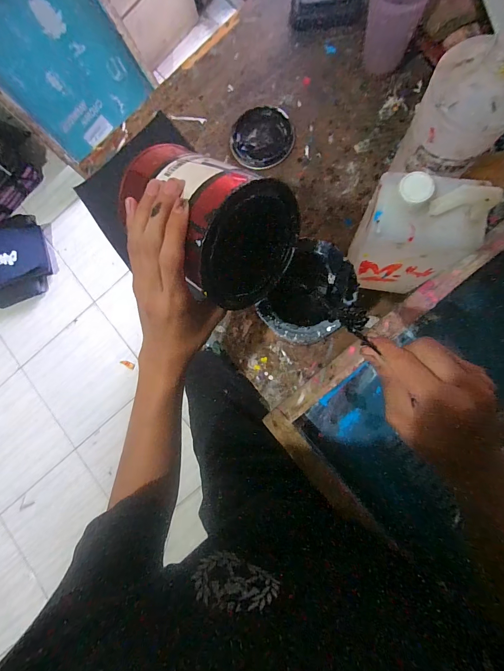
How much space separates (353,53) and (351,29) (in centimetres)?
3.5

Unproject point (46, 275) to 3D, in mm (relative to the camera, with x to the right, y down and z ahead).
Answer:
(-796, -235, 1200)

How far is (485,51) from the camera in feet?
0.810

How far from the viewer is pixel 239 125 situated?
1.660 ft

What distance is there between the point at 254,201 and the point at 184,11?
145.1 cm

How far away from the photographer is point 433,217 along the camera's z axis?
10.58 inches

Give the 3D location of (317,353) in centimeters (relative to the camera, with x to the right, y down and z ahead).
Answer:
(9.7, 2.7, 46.0)

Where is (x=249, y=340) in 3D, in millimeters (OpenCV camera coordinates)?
(-4, 8, 476)

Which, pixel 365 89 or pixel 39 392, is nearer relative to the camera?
pixel 365 89

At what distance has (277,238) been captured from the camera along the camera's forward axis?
0.280m

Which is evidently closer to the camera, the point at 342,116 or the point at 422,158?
the point at 422,158

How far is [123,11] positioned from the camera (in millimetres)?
1015

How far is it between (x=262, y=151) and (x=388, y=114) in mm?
196

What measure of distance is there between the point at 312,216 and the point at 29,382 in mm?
1235

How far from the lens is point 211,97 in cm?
51.6

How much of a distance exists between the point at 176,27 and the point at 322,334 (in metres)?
1.466

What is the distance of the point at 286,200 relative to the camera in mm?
262

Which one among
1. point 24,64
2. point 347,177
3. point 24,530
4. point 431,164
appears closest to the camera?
point 431,164

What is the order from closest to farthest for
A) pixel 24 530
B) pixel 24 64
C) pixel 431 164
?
pixel 431 164
pixel 24 64
pixel 24 530

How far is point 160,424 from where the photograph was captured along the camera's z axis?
0.340m

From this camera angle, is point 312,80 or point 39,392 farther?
point 39,392

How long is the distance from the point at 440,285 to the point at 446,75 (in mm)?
224

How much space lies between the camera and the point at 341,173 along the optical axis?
1.559 ft
